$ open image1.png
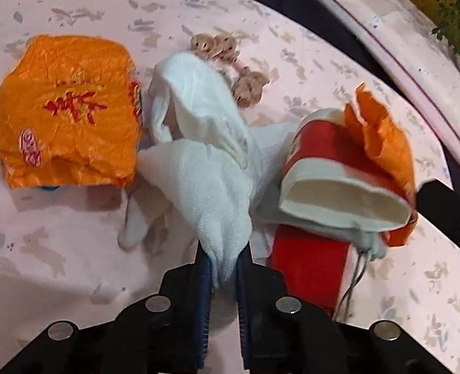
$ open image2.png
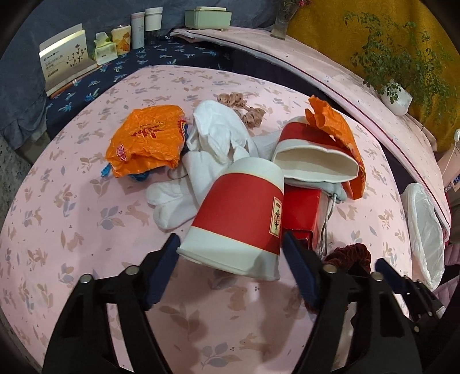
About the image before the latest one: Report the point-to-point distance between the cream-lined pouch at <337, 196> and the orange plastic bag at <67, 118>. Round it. about 0.15 meters
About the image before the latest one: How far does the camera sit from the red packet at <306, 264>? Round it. about 0.18 meters
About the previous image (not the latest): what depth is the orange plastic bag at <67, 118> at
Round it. about 0.13 meters
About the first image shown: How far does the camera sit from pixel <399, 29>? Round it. about 0.53 meters
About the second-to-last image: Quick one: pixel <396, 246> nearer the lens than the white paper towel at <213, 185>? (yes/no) no
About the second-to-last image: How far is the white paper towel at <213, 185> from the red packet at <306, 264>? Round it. about 0.09 meters
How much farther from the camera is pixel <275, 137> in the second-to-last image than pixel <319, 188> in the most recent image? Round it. 0.10 meters
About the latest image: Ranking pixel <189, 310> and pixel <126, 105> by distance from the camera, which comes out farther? pixel <126, 105>
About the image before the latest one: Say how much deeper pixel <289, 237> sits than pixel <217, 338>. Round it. about 0.03 meters
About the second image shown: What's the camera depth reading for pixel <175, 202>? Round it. about 0.17 meters
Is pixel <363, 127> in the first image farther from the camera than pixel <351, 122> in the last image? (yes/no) no
